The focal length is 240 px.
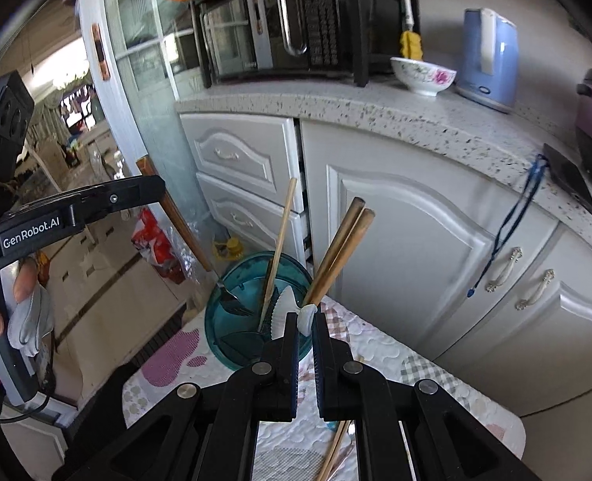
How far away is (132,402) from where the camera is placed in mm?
260

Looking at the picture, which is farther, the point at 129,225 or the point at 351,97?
the point at 129,225

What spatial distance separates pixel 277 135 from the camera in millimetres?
419

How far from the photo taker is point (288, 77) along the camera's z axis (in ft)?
1.592

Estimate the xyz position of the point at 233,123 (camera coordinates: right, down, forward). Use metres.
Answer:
(-0.139, -0.261, 0.479)

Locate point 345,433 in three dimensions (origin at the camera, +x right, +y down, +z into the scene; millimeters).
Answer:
(62, 239, 226)

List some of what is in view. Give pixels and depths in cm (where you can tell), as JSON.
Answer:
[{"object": "white cabinets", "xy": [407, 232], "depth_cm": 38.5}, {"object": "teal holder", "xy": [219, 326], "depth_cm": 24.1}, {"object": "table", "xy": [435, 377]}, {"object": "white spoon", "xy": [287, 307]}, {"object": "fork", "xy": [234, 301], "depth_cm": 26.0}]

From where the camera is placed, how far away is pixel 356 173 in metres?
0.390

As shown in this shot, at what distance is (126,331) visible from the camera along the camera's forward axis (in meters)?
0.916

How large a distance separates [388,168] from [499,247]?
201 millimetres

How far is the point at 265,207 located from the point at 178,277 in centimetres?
73.3

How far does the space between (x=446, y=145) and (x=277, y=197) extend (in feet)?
1.294

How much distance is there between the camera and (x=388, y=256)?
454mm

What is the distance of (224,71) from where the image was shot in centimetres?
55.8

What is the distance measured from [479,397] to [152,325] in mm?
1199

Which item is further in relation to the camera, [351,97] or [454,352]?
[454,352]

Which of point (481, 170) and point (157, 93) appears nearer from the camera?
point (481, 170)

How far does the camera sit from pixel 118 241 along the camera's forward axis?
142.3 centimetres
